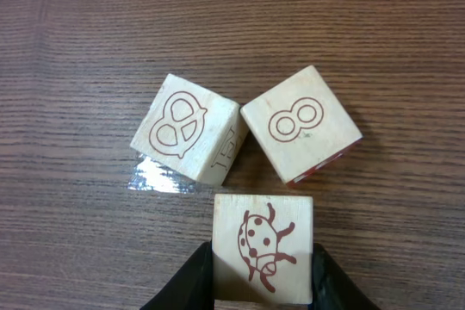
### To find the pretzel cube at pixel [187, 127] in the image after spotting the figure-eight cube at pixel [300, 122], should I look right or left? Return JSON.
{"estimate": "left"}

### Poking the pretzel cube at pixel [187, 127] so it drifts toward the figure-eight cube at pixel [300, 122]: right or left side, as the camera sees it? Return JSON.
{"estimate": "left"}

